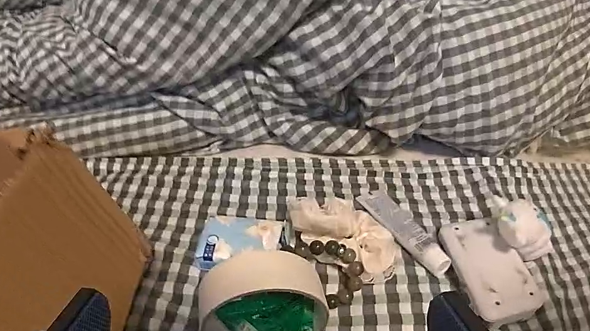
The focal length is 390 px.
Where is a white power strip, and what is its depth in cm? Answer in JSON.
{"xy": [493, 278], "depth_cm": 26.1}
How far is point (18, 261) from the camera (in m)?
0.16
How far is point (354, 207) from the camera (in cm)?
36.8
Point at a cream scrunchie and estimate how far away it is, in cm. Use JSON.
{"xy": [339, 224], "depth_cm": 30.2}
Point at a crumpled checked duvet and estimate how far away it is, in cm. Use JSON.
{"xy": [283, 24], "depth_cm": 37.0}
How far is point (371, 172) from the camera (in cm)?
40.2
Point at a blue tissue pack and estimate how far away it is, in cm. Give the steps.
Location: (236, 240)
Edge pixels: (196, 249), (277, 221)
Size in pixels = sqrt((277 - 196)^2 + (249 - 221)^2) = 86 px
Actual size: about 7.2 cm
Depth = focal length * actual size / size in pixels = 390 * 7.2 / 86 = 32.7 cm
